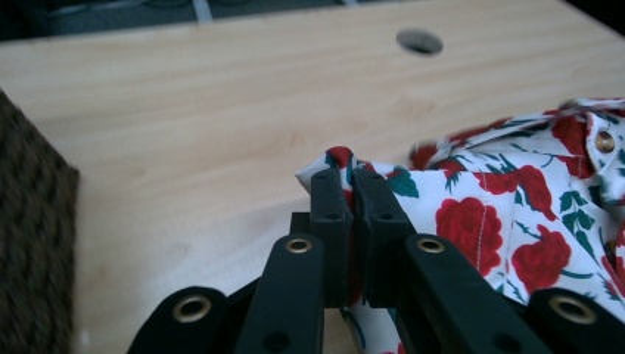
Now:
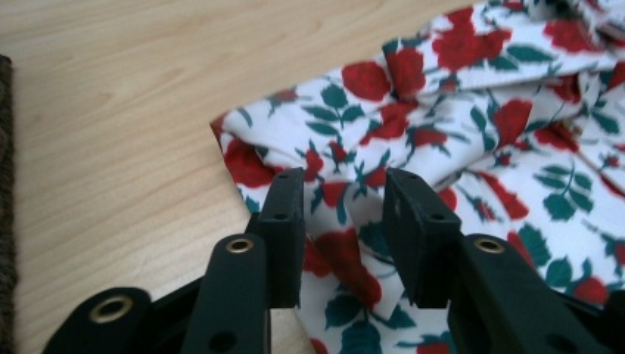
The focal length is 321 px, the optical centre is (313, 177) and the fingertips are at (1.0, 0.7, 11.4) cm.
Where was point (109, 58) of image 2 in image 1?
[185, 183]
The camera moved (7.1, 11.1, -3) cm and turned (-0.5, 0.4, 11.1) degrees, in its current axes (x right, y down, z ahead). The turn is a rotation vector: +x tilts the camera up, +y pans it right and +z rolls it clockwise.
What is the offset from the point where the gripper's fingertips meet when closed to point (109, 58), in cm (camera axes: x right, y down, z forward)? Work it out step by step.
In image 1: (185, 183)
Lens distortion: small
With the camera's turn undone = (185, 183) rotated by (0.5, -0.4, -11.1) degrees = (186, 205)
Disparity in y = 205 - 58 = 147 px
Pixels from centre = 205 - 177 = 28 px
Depth = (focal length * move down - pixels from centre * move ahead) / disparity = (321 * 11.1 - 28 * (-3)) / 147 = (3563.1 - (-84)) / 147 = 3647.1 / 147 = 24.8 cm
Right of the camera ~ -15.9 cm
Down from the camera ~ -9.3 cm
From the fingertips = (right, down, depth) - fingertips = (-15.9, -9.3, 24.8) - (1.0, 0.7, 11.4) = (-16.9, -10.0, 13.4) cm
Between the fingers? no
